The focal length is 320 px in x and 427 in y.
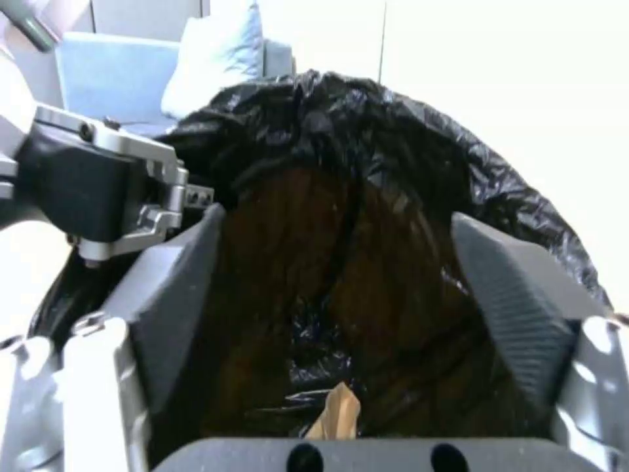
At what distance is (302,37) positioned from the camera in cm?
121.8

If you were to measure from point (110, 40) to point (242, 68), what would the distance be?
2.305 ft

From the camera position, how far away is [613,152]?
610 mm

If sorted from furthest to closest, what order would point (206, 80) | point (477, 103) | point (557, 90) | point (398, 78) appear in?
point (206, 80) > point (398, 78) > point (477, 103) > point (557, 90)

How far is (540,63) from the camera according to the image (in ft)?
2.219

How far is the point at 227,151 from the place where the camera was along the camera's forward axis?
202mm

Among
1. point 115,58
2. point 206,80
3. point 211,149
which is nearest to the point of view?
point 211,149

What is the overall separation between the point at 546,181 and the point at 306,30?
0.885m

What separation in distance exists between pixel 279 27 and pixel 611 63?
1083mm

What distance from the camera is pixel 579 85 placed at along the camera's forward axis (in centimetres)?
63.3

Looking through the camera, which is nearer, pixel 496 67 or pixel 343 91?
pixel 343 91

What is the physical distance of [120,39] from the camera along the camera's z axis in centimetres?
139.6

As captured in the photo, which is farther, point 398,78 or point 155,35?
point 155,35

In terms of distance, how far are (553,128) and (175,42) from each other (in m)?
1.563

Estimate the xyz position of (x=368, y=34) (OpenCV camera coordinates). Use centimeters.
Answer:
(16.4, -47.2, 99.0)

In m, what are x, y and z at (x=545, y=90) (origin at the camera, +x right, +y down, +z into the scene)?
(0.490, -0.236, 0.676)

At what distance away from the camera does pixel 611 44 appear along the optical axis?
0.591m

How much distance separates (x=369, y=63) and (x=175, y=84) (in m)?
0.825

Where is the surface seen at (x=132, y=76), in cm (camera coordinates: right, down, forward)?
(-84.3, -55.4, 145.7)

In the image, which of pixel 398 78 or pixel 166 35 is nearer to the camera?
pixel 398 78

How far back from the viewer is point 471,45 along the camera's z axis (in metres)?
0.774

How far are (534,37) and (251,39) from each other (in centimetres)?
84.7

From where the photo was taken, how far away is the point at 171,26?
61.41 inches
